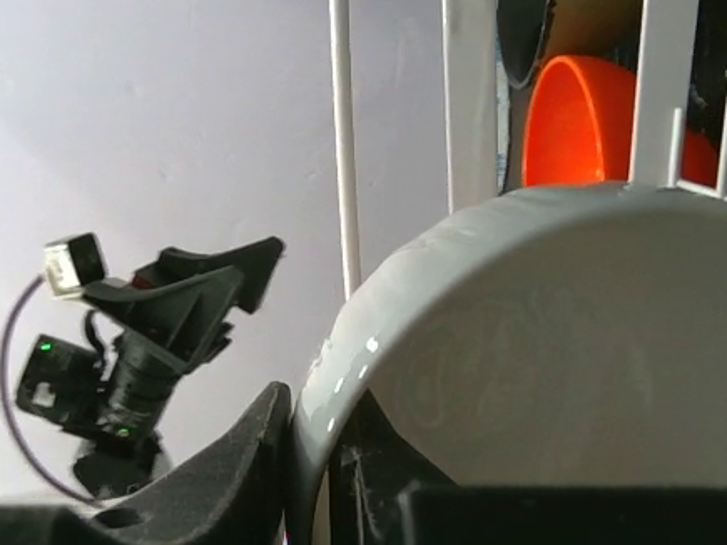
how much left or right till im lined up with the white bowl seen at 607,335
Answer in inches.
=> right: 2.7
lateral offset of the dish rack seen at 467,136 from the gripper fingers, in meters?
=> right: 0.041
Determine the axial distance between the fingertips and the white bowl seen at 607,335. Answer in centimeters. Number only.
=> 1.1
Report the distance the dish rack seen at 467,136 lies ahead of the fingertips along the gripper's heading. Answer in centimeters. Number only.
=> 6.7
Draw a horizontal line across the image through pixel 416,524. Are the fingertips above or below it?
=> above
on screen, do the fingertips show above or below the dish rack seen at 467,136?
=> below
